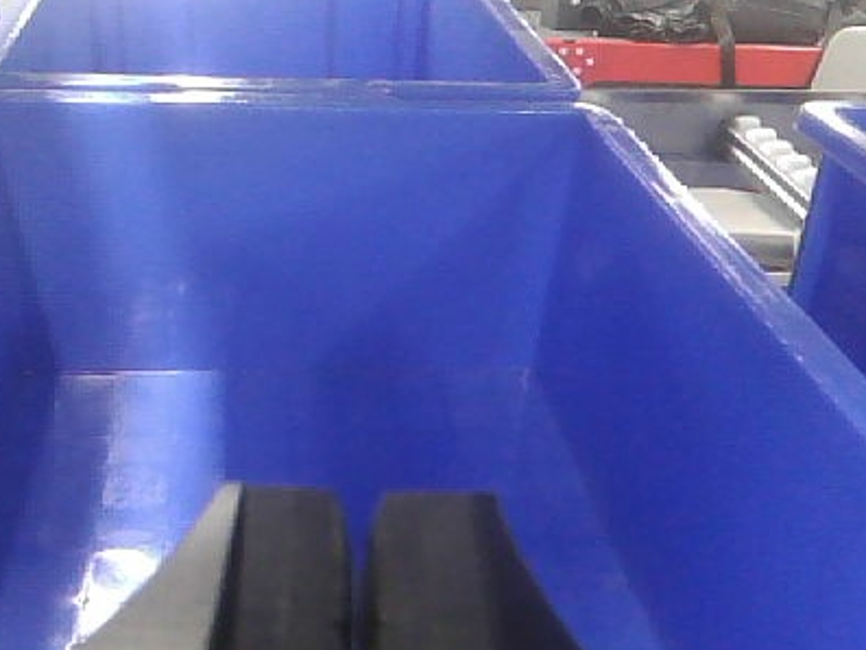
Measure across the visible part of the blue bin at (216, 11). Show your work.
True size: about 33.4 cm
Edges: (17, 7), (519, 19)
Size in the image = sqrt((519 - 17)^2 + (19 - 7)^2) = 502 px
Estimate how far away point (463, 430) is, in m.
0.594
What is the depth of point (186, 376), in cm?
62.8
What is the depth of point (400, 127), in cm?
57.7
